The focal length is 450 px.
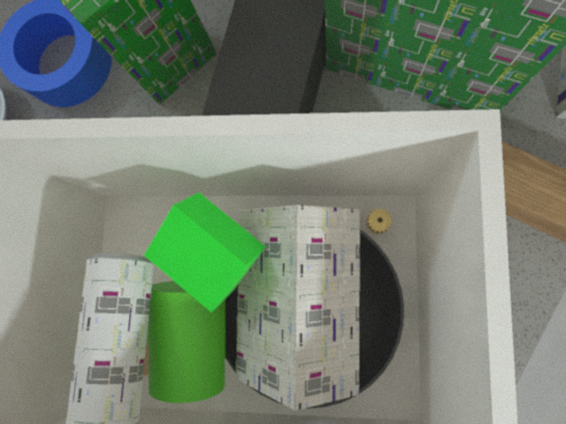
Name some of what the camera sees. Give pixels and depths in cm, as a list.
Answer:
- box (301, 305): 34.2 cm
- block (203, 250): 35.1 cm
- gear (379, 217): 47.6 cm

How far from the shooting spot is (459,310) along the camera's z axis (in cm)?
32.4

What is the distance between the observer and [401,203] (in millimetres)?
496

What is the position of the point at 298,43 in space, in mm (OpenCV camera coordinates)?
(15, -162, 436)

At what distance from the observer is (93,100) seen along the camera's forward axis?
55.7cm

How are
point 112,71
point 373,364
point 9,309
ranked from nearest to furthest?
point 9,309 < point 373,364 < point 112,71

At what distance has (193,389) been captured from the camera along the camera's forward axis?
379 mm

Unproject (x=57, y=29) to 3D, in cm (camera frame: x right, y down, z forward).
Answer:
(-27.8, -22.5, 56.0)

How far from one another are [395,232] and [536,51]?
0.706ft

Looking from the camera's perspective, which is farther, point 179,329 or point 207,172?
point 207,172

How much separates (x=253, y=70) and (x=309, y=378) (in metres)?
0.283

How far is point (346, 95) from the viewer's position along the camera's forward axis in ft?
1.720

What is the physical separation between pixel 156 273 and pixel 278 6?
31.1cm

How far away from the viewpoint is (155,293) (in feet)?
1.262

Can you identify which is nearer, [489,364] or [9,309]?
[489,364]

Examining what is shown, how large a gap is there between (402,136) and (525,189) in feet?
0.712

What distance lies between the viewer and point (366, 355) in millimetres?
452

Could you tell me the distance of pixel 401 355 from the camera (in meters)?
0.473
